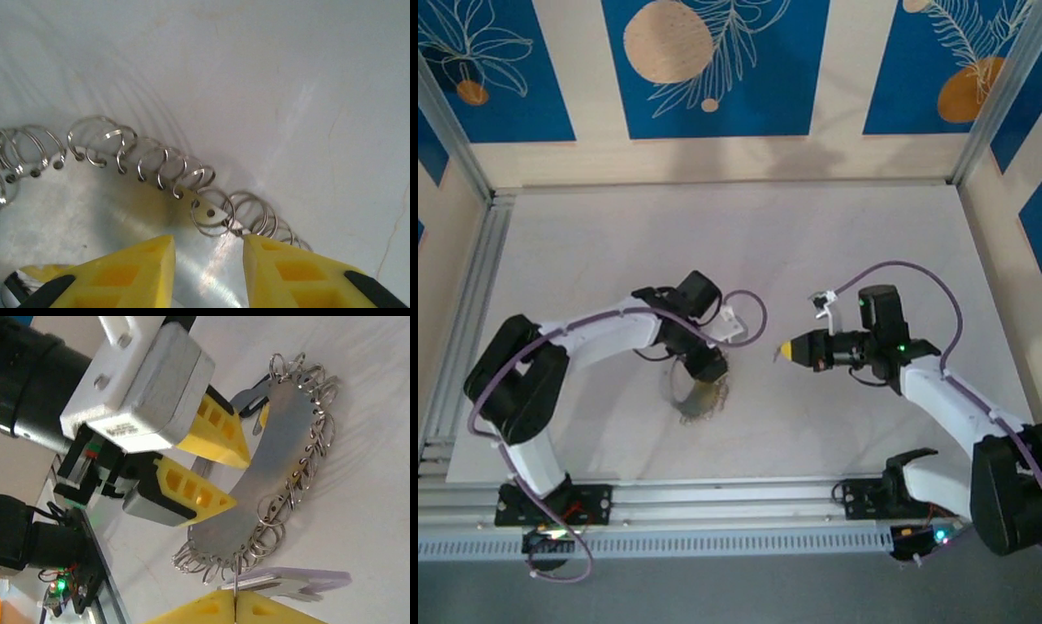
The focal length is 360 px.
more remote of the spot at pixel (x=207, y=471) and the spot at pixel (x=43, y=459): The spot at pixel (x=43, y=459).
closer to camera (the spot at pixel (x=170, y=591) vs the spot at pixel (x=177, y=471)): The spot at pixel (x=177, y=471).
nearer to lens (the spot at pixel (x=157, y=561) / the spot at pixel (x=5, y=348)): The spot at pixel (x=5, y=348).
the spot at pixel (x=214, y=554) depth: 29.3 centimeters.
